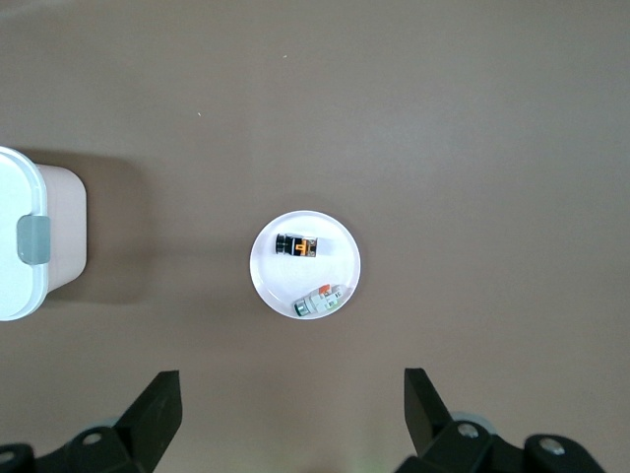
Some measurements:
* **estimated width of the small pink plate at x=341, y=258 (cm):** 18.5
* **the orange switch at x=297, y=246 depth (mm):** 613
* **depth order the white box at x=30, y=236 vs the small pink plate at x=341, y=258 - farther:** small pink plate
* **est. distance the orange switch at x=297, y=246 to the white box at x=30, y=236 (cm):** 36.7
